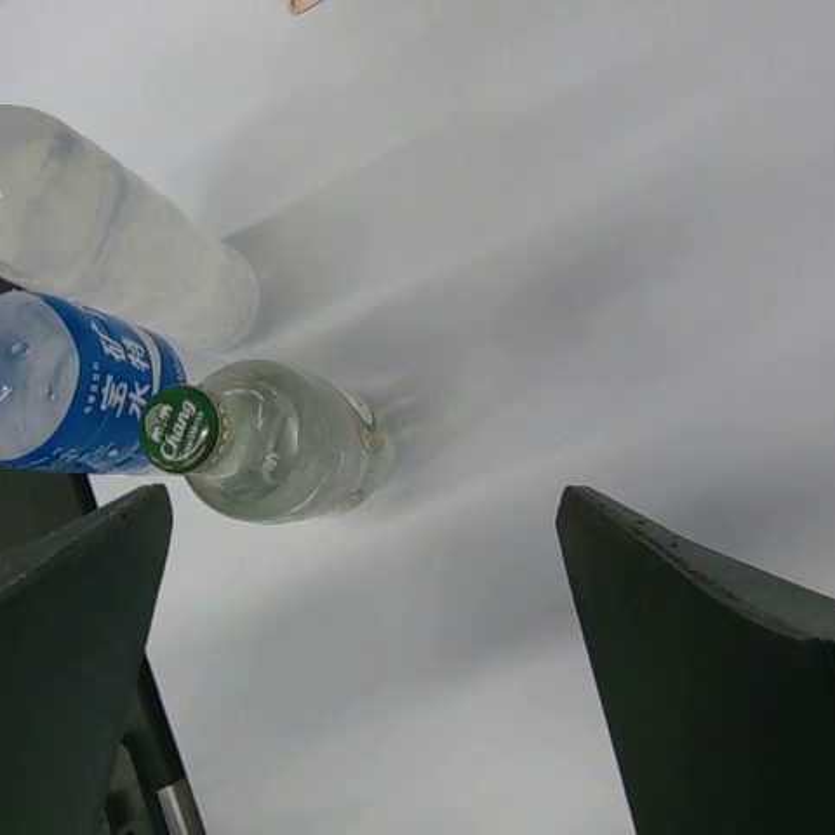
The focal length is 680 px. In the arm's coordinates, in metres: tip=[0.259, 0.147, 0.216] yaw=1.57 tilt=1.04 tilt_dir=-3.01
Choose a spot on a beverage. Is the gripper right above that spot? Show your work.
Beverage: pixel (33, 204)
Going straight down, the gripper lands at: (454, 506)
Gap right in the picture ≈ -0.125 m
Gap up in the picture ≈ 0.102 m
Picture right, in the arm's axes = (cos(yaw), sin(yaw)) = (cos(1.57), sin(1.57)) = (0.001, 1.000)
Picture up, in the arm's axes = (-sin(yaw), cos(yaw)) = (-1.000, 0.001)
Move = gap right × picture right + gap up × picture up = -0.125 × (0.001, 1.000) + 0.102 × (-1.000, 0.001) = (-0.102, -0.125) m
Target = tip + move = (0.259, 0.147) + (-0.102, -0.125) = (0.157, 0.022) m
Distance to move = √((-0.102)² + (-0.125)²) = 0.161 m
Lined up (within 0.02 m)? 0.161 ≥ 0.02, so no
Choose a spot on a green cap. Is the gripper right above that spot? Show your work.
Green cap: pixel (180, 427)
Going straight down, the gripper lands at: (454, 506)
Gap right in the picture ≈ -0.064 m
Gap up in the picture ≈ 0.022 m
Picture right, in the arm's axes = (cos(yaw), sin(yaw)) = (cos(1.57), sin(1.57)) = (0.001, 1.000)
Picture up, in the arm's axes = (-sin(yaw), cos(yaw)) = (-1.000, 0.001)
Move = gap right × picture right + gap up × picture up = -0.064 × (0.001, 1.000) + 0.022 × (-1.000, 0.001) = (-0.022, -0.064) m
Target = tip + move = (0.259, 0.147) + (-0.022, -0.064) = (0.237, 0.083) m
Distance to move = √((-0.022)² + (-0.064)²) = 0.068 m
Lined up (within 0.02 m)? 0.068 ≥ 0.02, so no
